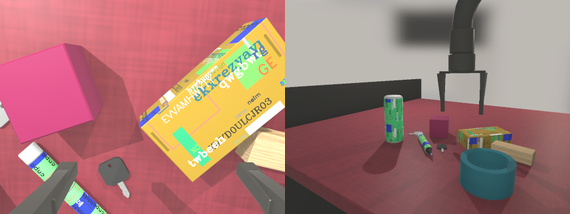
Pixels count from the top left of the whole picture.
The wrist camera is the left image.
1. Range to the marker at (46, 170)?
Approximately 22.4 cm
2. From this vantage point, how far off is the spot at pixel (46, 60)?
Approximately 16.4 cm
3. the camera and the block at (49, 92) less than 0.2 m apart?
Yes
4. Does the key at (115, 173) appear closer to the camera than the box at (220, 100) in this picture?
No
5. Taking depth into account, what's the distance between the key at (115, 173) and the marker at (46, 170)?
Approximately 6.6 cm
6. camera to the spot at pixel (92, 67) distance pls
Approximately 22.3 cm
